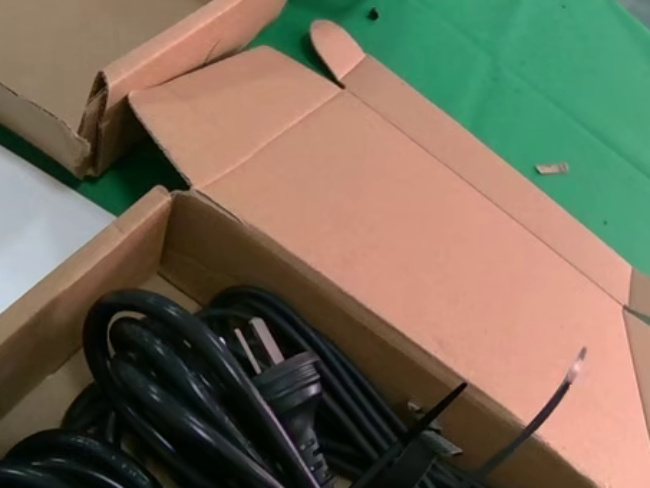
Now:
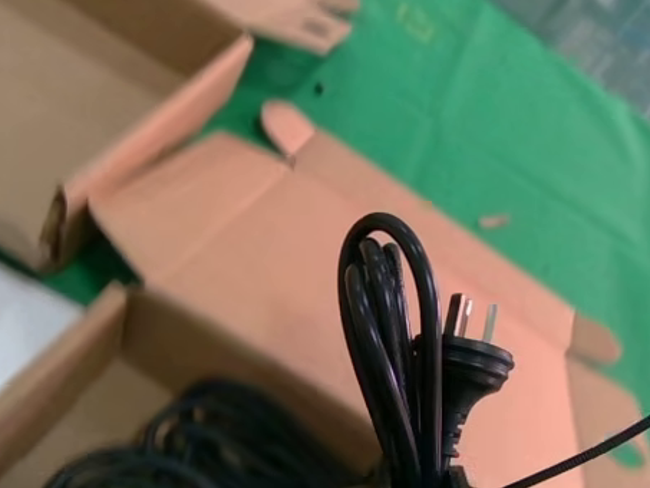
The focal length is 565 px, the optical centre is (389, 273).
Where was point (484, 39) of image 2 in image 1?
out of view
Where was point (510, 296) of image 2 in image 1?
[567, 247]
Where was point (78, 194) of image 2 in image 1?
[119, 83]
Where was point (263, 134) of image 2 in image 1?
[312, 53]
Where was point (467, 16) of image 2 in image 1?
out of view
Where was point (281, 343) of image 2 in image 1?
[337, 266]
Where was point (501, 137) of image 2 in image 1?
[560, 82]
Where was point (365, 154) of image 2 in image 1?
[419, 86]
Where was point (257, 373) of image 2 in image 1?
[309, 298]
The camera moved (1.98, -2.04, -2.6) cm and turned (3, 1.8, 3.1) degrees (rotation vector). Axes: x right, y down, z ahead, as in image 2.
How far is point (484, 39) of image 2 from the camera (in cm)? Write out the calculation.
In image 1: out of view, so can't triangulate
Depth by eye ~ 62.3 cm
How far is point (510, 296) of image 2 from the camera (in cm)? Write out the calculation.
In image 1: (567, 247)
Lens distortion: small
Without the rotation = (567, 247) rotated by (-3, -1.8, -3.1) degrees = (547, 268)
Shift in x = 547 - 510 = 37 px
Pixels from centre = 547 - 389 = 158 px
Depth = (focal length * move right - pixels from centre * move ahead) / shift = (565 * 1.98 - 158 * (-2.6)) / 37 = (1118.7 - (-410.8)) / 37 = 1529.5 / 37 = 41.3 cm
